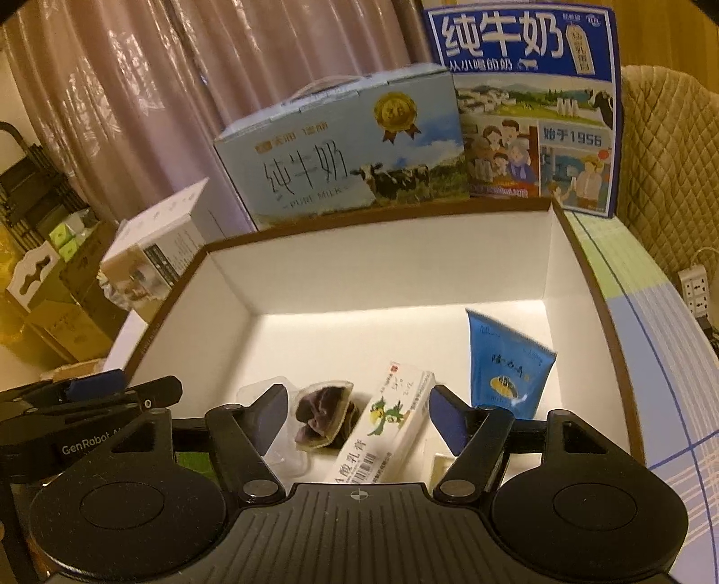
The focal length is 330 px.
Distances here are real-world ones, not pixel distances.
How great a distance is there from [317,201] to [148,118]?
1274mm

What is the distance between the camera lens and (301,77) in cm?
103.5

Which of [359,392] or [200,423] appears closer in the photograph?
[200,423]

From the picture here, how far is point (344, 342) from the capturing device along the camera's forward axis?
337mm

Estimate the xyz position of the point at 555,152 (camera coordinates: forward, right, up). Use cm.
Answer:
(32.9, 24.1, 19.5)

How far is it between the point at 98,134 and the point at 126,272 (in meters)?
1.323

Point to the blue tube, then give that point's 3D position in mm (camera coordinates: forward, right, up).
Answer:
(506,364), at (151, 71, -26)

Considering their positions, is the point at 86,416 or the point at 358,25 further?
the point at 358,25

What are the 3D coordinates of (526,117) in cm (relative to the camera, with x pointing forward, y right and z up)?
(31.7, 20.0, 23.2)

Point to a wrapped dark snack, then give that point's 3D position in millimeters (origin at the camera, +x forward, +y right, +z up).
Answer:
(321, 416), at (238, -27, -77)

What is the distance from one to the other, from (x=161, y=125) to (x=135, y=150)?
19.0cm

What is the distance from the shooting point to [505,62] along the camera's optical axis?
278 millimetres

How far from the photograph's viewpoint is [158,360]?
0.261 meters

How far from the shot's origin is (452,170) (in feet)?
1.206

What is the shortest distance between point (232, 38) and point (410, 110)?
110.2 cm

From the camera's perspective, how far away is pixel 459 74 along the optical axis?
0.319m

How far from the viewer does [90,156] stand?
1.118 metres

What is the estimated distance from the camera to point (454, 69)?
31.7 cm

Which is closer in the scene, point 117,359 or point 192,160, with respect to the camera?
point 117,359
